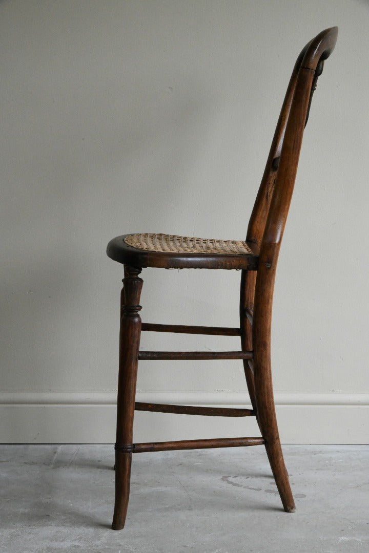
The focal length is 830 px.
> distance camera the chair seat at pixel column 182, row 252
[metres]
1.34
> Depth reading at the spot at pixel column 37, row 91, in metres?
1.65
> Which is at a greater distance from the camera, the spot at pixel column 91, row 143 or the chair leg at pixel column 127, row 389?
spot at pixel column 91, row 143
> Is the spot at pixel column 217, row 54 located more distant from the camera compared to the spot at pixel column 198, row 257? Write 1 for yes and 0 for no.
1
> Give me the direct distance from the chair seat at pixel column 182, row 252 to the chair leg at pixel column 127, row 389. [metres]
0.24
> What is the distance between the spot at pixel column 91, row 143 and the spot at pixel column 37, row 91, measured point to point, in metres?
0.15
